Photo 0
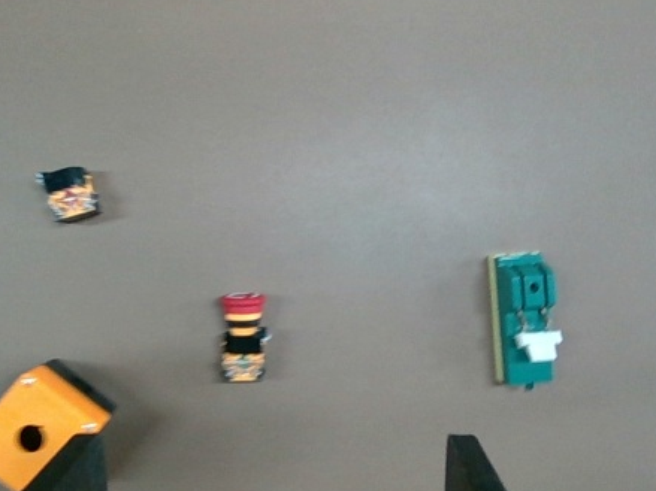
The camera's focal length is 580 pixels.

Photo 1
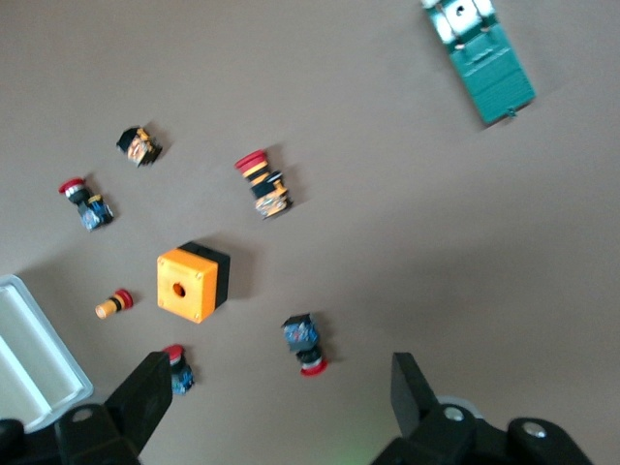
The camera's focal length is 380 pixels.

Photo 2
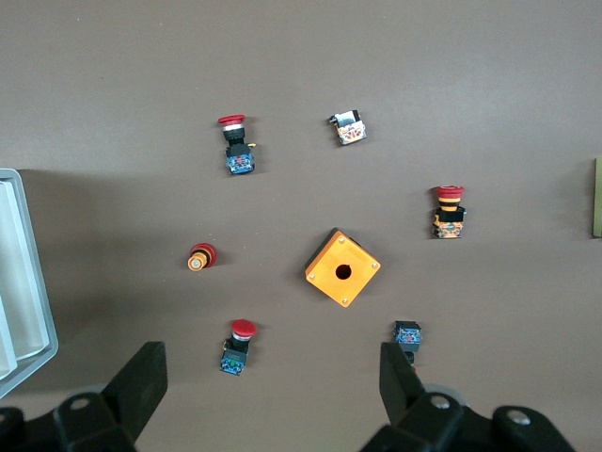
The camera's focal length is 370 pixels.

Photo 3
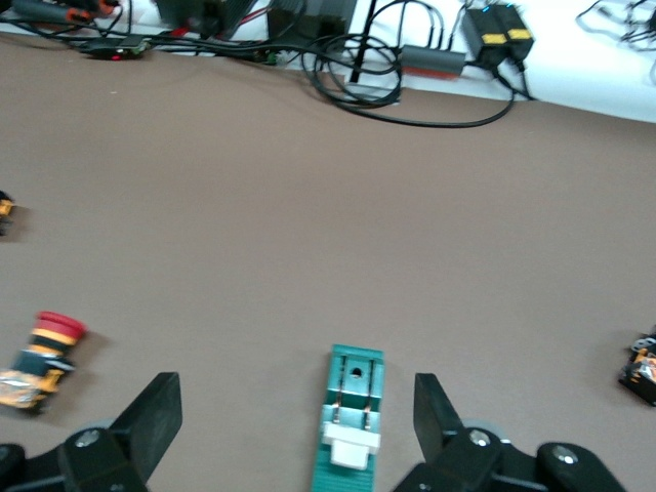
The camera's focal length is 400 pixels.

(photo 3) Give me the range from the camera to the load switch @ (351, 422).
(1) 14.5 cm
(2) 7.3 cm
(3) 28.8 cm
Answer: 3
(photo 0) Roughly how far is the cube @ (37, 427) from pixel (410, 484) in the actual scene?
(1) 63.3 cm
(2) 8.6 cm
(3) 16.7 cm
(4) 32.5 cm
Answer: 4
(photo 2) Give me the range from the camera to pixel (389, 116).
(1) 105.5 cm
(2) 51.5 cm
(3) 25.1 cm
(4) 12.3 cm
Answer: 2
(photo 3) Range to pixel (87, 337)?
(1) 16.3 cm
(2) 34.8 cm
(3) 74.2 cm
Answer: 2
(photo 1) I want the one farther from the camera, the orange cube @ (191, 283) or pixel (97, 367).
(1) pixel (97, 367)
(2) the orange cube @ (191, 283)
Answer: 1
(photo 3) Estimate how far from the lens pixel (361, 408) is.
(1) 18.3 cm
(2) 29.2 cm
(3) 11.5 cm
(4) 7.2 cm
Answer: 2
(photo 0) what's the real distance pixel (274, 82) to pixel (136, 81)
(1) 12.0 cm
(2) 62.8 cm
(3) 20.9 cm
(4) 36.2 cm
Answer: 1
